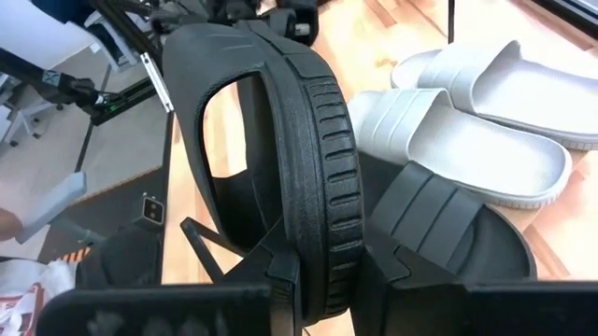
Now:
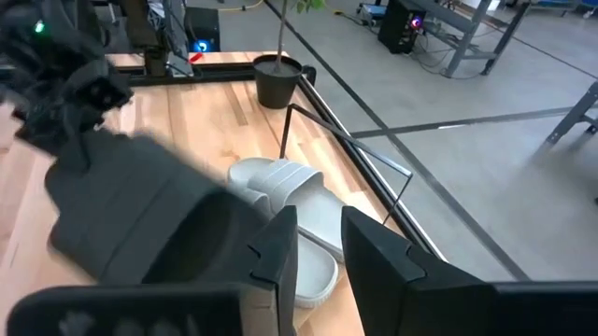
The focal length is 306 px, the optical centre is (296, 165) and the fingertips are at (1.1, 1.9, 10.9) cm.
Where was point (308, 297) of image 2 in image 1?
[530, 196]
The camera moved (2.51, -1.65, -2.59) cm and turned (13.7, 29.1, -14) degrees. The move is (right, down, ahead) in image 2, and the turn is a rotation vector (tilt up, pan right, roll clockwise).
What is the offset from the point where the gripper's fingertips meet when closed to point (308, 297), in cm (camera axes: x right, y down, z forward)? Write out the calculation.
Match in image 1: (530, 196)
Lens distortion: small, but there's too little parallax to triangulate reliably
Depth: about 34.4 cm
Right of the camera = (x - centre x) * depth / focal length = (308 - 296) * 34.4 / 306 = 1.3 cm
Down from the camera = (y - centre y) * depth / focal length = (297 - 165) * 34.4 / 306 = 14.8 cm
Offset = (right, down, depth) - fingertips = (1.3, 14.8, 34.4) - (1.1, 1.9, 10.9) = (0.2, 12.9, 23.5) cm
Between the fingers? no
